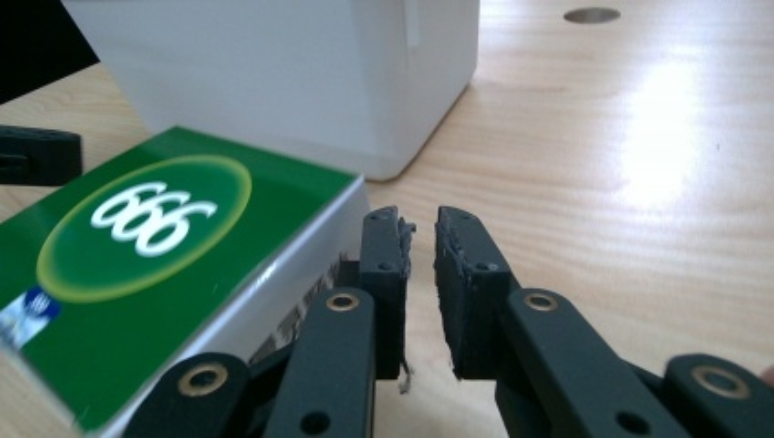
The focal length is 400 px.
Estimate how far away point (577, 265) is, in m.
0.164
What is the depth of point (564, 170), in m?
0.210
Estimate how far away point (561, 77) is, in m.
0.291
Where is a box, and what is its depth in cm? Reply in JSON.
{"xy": [329, 79], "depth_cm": 18.7}
